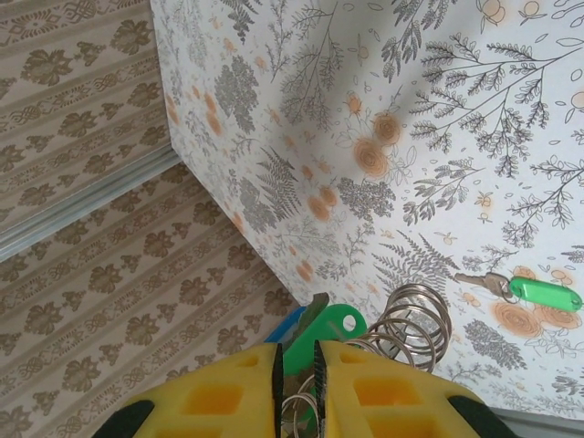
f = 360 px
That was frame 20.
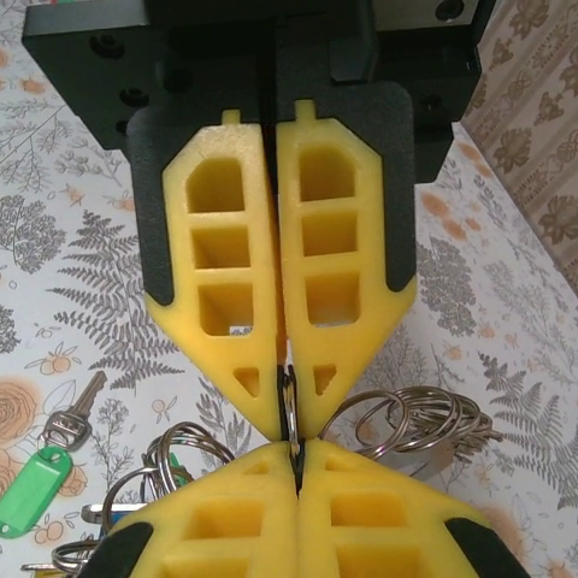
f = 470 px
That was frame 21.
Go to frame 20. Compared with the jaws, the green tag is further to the right in the image.
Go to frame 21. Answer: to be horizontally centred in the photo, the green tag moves right.
